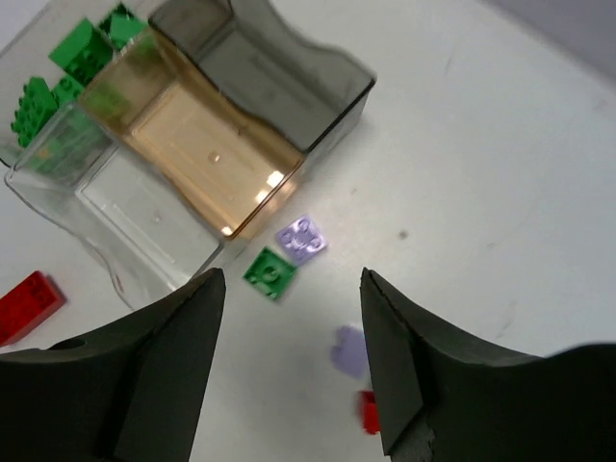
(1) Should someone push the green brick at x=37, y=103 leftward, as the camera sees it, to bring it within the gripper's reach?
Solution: No
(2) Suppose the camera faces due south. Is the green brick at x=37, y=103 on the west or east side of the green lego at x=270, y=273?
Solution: East
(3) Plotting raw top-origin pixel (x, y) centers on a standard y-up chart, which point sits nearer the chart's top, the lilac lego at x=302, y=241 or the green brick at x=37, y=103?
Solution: The lilac lego
